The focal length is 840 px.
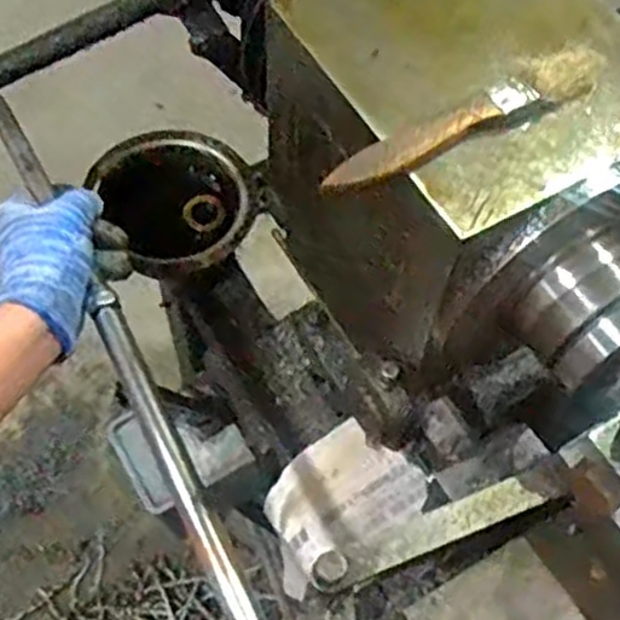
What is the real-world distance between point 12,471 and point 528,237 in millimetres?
1194

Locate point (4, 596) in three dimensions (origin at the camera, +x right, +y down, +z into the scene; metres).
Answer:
(-0.458, 0.429, 1.268)

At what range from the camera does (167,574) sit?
126.1cm

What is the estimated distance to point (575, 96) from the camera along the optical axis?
0.40 m

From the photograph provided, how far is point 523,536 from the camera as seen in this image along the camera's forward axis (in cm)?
43.5

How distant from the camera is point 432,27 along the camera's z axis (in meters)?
0.42

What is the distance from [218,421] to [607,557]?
1.147 ft

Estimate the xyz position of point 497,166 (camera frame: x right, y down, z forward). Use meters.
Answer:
(0.085, -0.065, 0.378)

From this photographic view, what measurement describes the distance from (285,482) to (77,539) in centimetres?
81.3

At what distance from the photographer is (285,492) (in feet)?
2.08

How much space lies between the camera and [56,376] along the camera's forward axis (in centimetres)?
143.3

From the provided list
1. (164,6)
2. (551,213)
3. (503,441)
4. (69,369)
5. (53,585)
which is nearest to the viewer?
(551,213)

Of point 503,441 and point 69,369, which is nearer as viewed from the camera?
point 503,441

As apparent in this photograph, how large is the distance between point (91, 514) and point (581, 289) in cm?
111.2

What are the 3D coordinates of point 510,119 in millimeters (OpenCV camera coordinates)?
(93, -88, 384)

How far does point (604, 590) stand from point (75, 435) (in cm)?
113.5

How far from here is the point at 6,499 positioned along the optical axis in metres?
1.35

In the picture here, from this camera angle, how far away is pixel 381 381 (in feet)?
1.65

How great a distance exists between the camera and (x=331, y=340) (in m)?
0.65

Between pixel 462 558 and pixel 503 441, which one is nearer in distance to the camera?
pixel 462 558

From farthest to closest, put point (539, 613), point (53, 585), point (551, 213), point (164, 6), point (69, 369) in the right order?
point (69, 369), point (53, 585), point (164, 6), point (539, 613), point (551, 213)

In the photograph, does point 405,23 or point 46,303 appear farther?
point 46,303

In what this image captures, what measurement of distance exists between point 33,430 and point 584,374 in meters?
1.18
